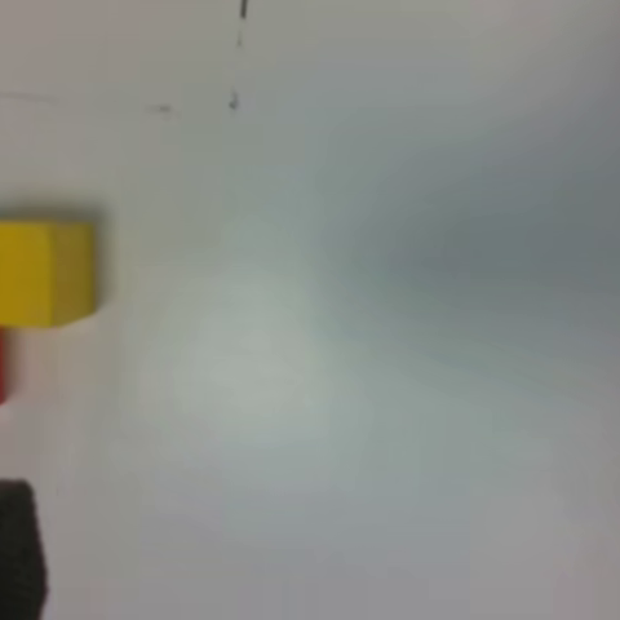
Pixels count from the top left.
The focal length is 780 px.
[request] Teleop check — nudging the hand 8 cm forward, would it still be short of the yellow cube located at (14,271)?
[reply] Yep.
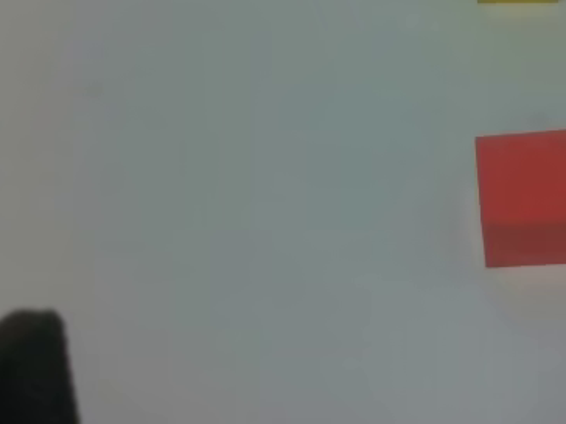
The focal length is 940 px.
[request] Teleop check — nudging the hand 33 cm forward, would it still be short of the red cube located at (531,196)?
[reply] Nope.
